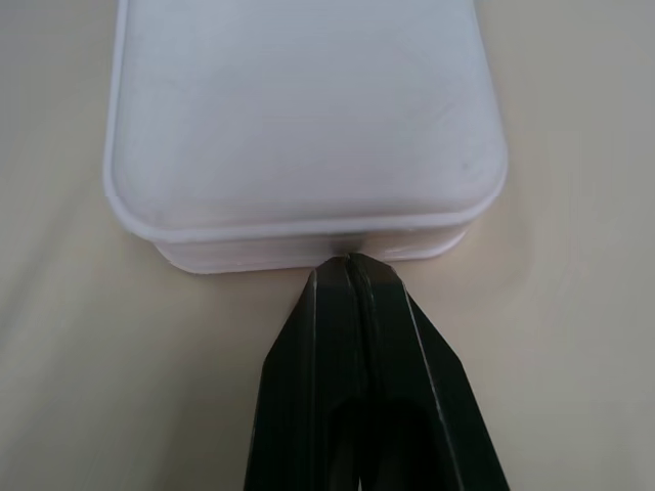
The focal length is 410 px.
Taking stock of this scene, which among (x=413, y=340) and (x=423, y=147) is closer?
(x=413, y=340)

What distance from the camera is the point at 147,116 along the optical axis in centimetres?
9.1

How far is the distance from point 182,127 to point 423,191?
5.5 centimetres

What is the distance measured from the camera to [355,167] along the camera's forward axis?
0.085m

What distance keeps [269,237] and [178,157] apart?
2.7cm

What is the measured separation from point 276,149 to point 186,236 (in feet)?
0.086

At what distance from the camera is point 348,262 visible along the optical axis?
7.4 centimetres

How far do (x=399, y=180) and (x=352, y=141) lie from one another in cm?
1.3

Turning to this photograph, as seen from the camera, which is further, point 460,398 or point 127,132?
point 127,132

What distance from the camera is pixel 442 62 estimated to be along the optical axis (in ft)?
0.312

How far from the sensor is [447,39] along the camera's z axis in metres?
0.097

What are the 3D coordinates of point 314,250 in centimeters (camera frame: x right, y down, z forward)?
(-0.2, 0.1, 9.0)

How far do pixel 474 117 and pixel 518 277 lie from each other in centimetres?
4.3

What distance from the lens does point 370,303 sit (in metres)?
0.067

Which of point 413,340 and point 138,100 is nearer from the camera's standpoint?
point 413,340

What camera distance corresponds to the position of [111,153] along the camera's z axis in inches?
3.54

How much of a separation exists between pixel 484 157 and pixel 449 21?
3.7cm

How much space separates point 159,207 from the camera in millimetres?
84

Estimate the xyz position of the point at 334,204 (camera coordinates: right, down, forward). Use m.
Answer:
(0.002, -0.008, 0.082)

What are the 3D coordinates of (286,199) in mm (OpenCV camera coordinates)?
(-7, -9, 82)

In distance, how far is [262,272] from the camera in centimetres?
10.6
